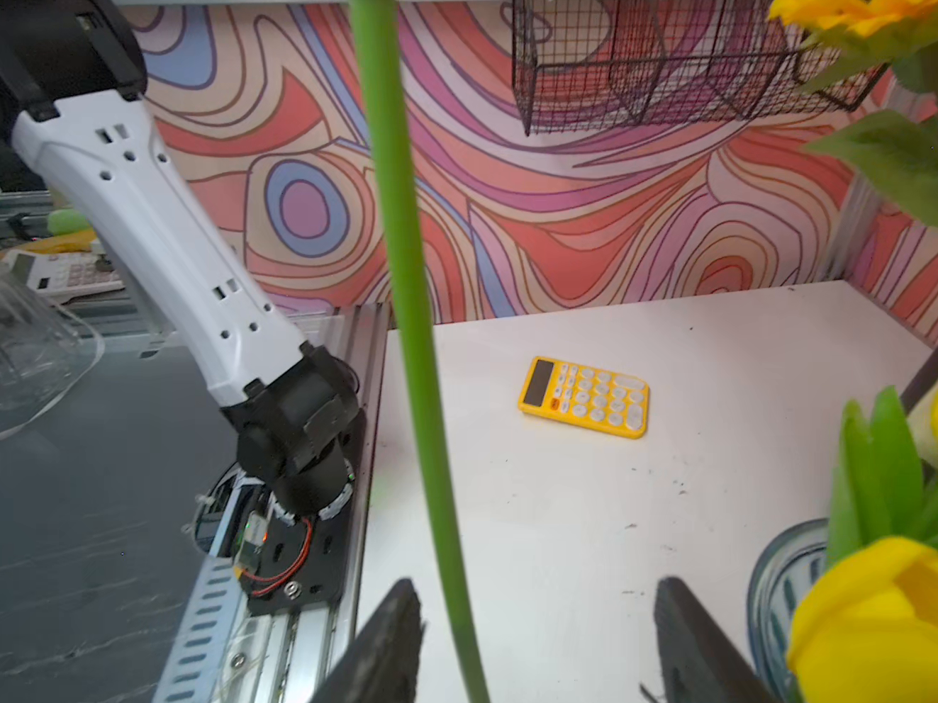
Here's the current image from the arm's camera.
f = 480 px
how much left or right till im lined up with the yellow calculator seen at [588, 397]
Right 2.2 in
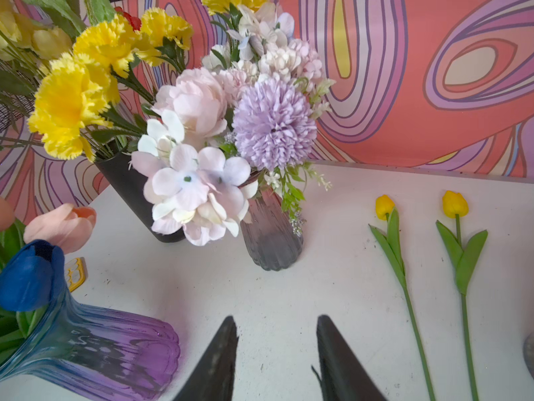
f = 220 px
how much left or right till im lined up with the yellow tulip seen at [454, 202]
Right 12.1 in
